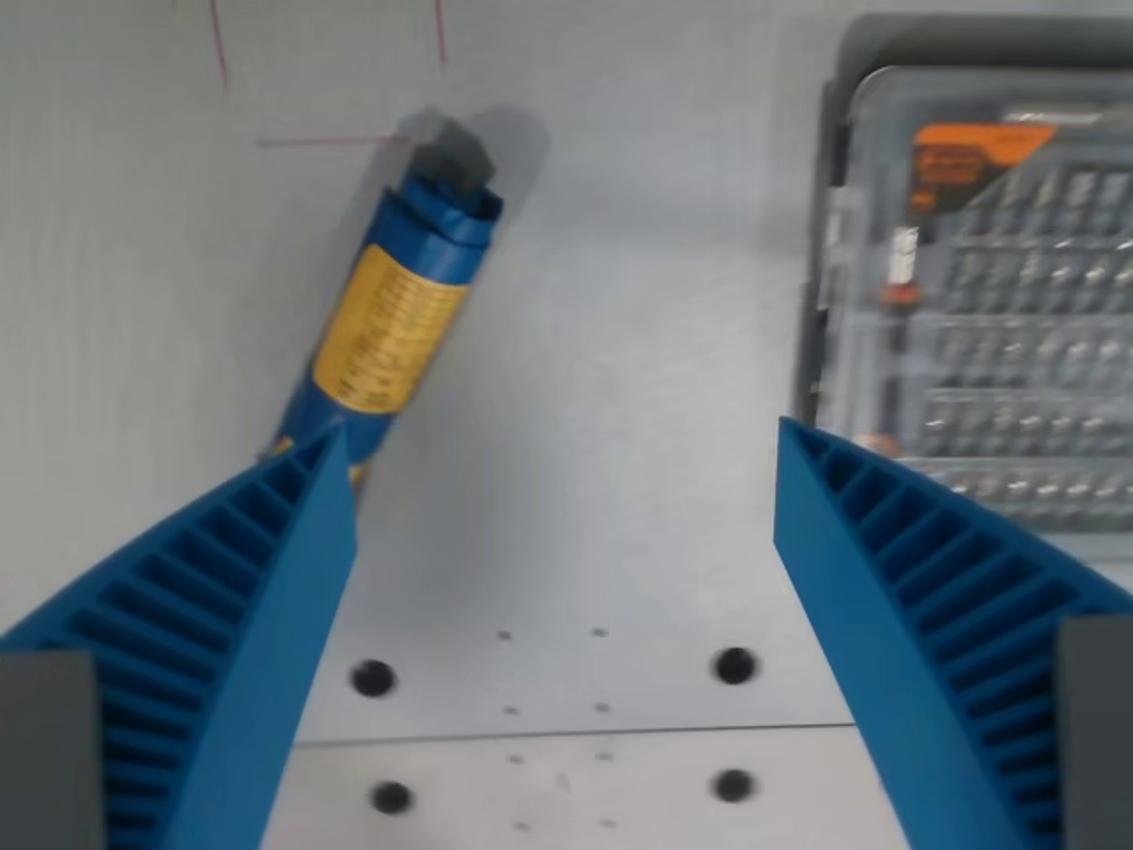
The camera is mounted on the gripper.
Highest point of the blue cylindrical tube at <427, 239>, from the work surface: 36 millimeters
